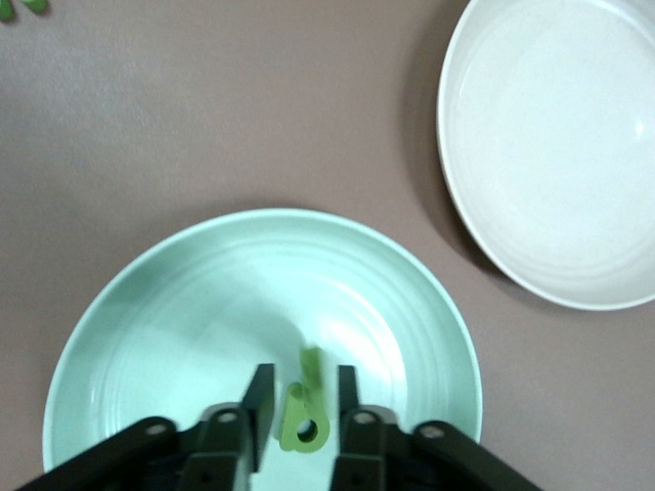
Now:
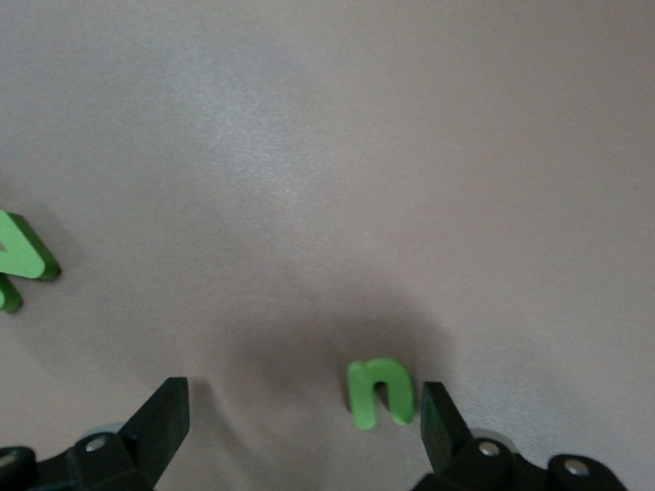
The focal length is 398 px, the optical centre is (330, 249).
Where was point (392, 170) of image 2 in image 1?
out of view
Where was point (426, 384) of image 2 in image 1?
on the gripper
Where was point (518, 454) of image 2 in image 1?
on the gripper
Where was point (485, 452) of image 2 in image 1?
on the gripper
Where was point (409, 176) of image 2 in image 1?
out of view
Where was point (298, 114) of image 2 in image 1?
out of view
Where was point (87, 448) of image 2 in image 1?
on the gripper
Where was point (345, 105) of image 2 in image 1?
out of view
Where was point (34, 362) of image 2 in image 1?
out of view
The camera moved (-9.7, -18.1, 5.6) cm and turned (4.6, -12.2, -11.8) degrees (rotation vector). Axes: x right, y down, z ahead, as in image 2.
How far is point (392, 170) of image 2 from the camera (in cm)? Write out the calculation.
Match in image 1: out of view, so can't triangulate
Estimated depth ≈ 15.8 cm
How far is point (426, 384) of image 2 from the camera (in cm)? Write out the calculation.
Match in image 1: it moves with the camera, so can't triangulate
Estimated depth ≈ 14.2 cm
